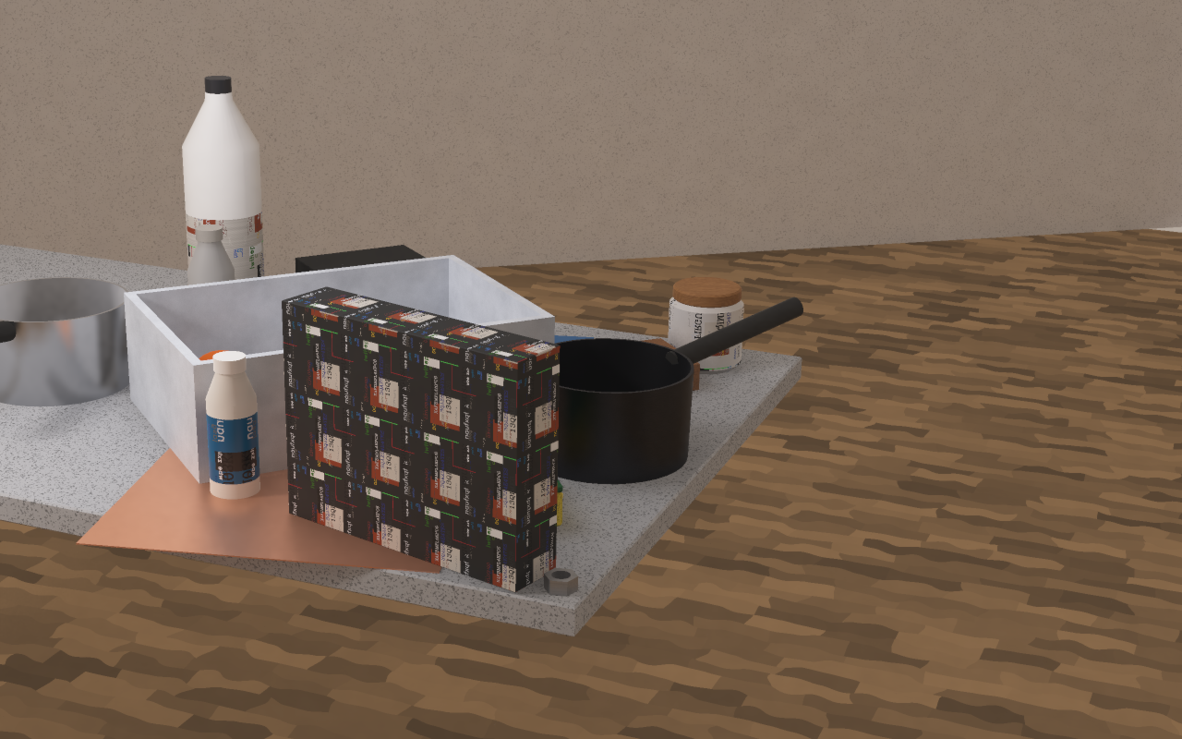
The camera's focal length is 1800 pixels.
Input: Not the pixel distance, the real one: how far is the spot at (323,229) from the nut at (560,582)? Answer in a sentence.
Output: From the spot at (323,229) to the nut at (560,582) it is 3.7 m.
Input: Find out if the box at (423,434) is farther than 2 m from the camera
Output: No.
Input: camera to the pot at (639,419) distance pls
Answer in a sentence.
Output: The distance from the camera to the pot at (639,419) is 1.7 m.
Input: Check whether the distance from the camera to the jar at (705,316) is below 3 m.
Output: Yes.
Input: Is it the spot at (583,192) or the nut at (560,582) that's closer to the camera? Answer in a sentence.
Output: Measured from the camera, the closer of the spot at (583,192) and the nut at (560,582) is the nut at (560,582).
